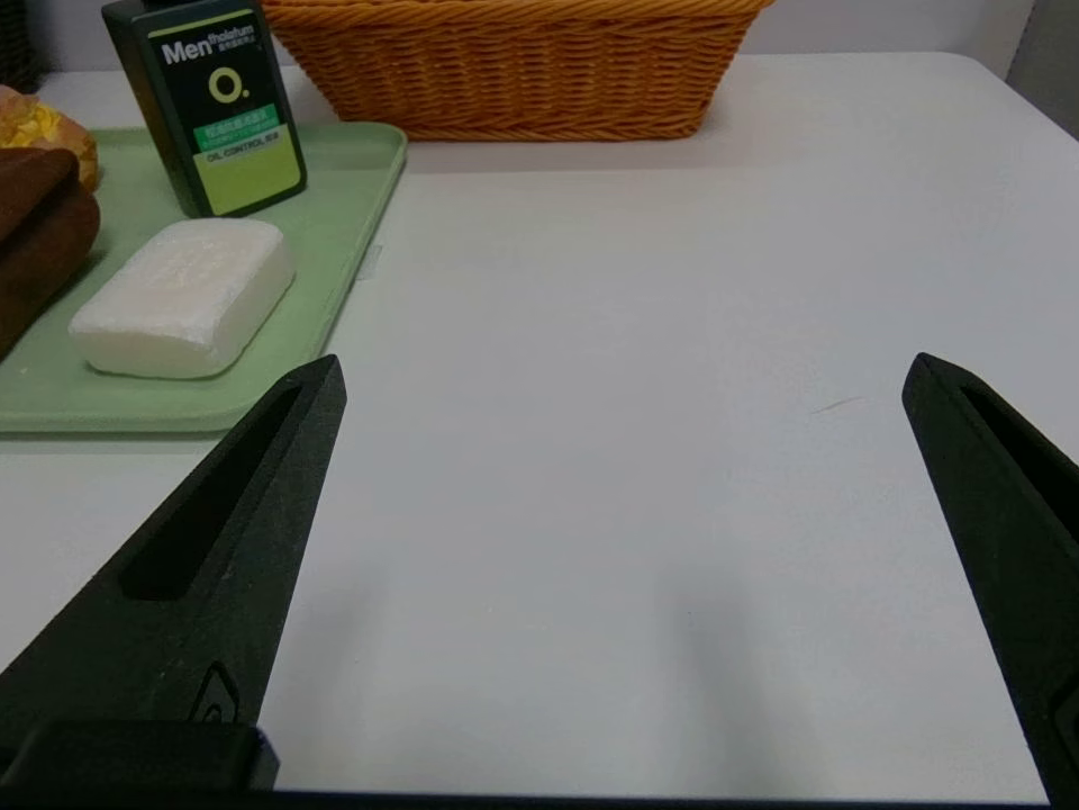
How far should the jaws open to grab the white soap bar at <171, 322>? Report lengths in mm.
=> Approx. 86 millimeters
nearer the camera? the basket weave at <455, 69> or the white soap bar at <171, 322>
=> The white soap bar
